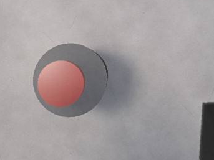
**Question:** Estimate the camera's range to the bottle. Give it in mm. Just the number.
**Answer:** 216

**Question:** Is the gripper pointing at the bottle tightly enough, meaning within 50 mm? Write 1 for yes and 0 for no.
**Answer:** 1

